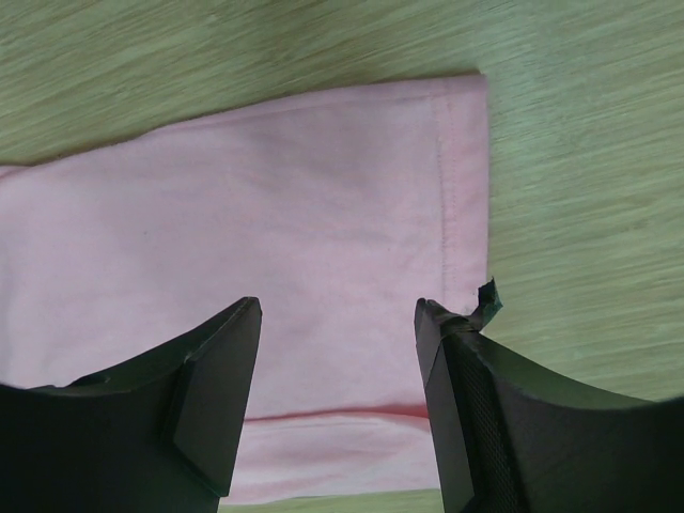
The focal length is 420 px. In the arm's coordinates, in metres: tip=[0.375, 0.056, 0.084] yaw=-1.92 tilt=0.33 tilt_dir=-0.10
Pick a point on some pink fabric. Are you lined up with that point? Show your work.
Pink fabric: at (333, 205)
Going straight down, the gripper lands at: (350, 218)
Offset right in the picture ≈ -0.008 m
Offset up in the picture ≈ 0.005 m
Picture right, in the arm's axes = (cos(yaw), sin(yaw)) = (cos(-1.92), sin(-1.92)) = (-0.342, -0.940)
Picture up, in the arm's axes = (-sin(yaw), cos(yaw)) = (0.940, -0.342)
Move = offset right · picture right + offset up · picture up = -0.008 · (-0.342, -0.940) + 0.005 · (0.940, -0.342) = (0.007, 0.006) m
Goal = tip + move = (0.375, 0.056) + (0.007, 0.006) = (0.382, 0.062) m
Distance to move = √(0.007² + 0.006²) = 0.009 m
Lined up (within 0.02 m)? 0.009 < 0.02, so yes
